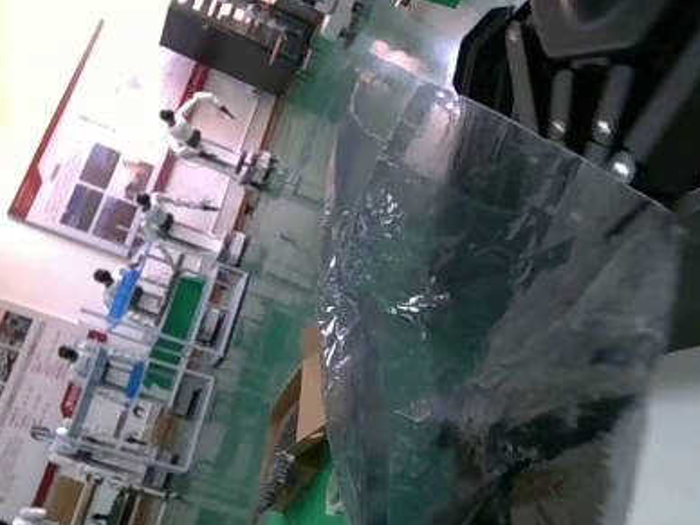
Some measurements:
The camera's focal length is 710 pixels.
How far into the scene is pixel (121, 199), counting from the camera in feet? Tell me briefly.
From the viewpoint of this photo, pixel (121, 199) is 25.7 feet away.
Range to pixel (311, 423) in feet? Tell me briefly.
Pixel (311, 423) lies at roughly 3.8 feet from the camera.
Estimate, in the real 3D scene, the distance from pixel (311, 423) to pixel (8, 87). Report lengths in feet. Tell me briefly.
In the real scene, pixel (311, 423) and pixel (8, 87) are separated by 25.6 feet, point to point.
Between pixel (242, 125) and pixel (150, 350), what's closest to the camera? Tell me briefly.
Between pixel (242, 125) and pixel (150, 350), the one that comes first in depth is pixel (150, 350).
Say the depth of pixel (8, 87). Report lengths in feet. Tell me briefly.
From the viewpoint of this photo, pixel (8, 87) is 25.3 feet away.
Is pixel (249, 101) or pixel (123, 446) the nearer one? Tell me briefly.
In the depth comparison of pixel (249, 101) and pixel (123, 446), the closer one is pixel (123, 446).
